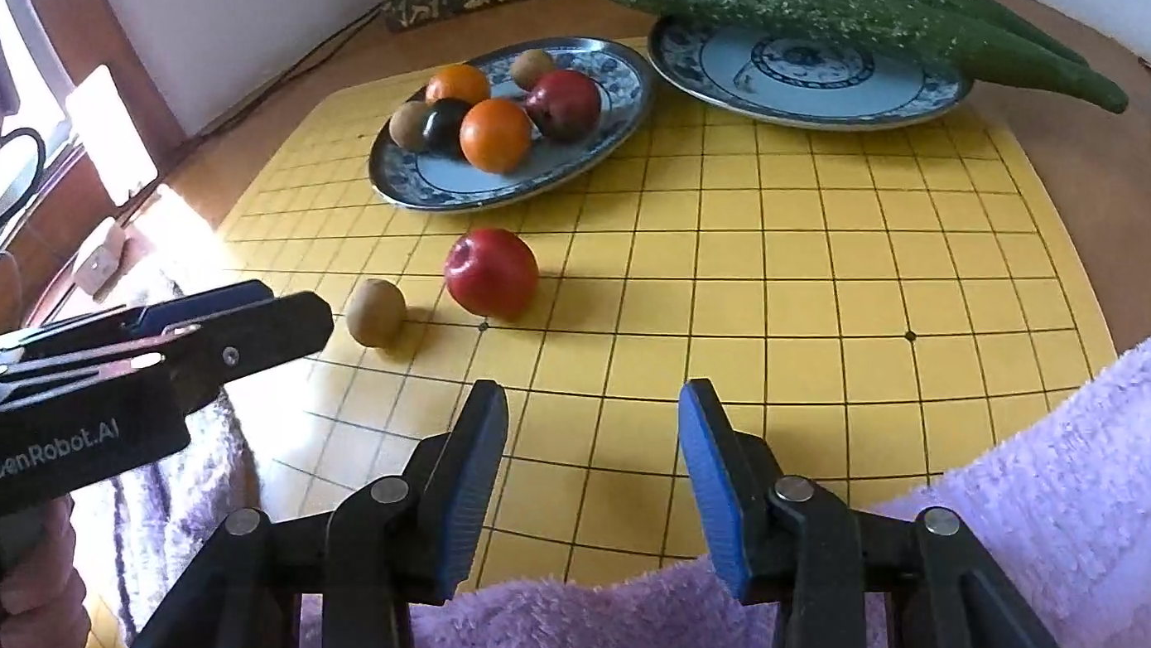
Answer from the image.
Suppose the planner flips the frame vertically. Which side, right or left, holds the brown kiwi? Left.
If the camera pans steadily, which direction, right or left, makes the brown kiwi drop out of view soonest? Right.
